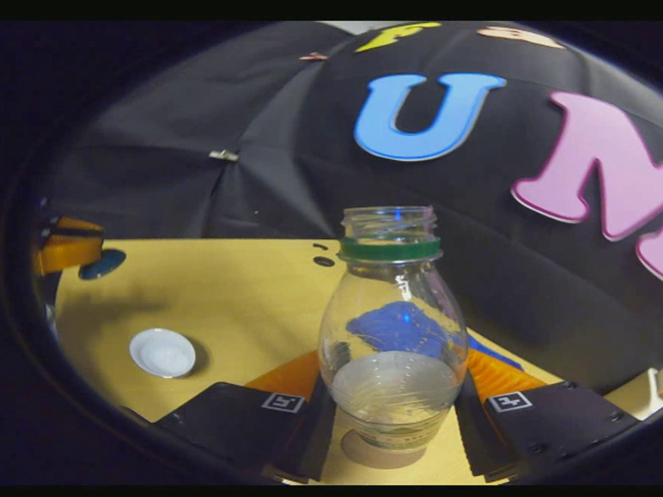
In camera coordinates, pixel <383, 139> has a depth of 0.469 m.
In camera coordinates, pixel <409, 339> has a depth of 0.078 m.
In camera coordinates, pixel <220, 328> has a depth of 0.327 m.
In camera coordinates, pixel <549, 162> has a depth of 0.257 m.
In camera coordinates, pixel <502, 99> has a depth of 0.287 m.
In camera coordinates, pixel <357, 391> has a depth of 0.083 m.
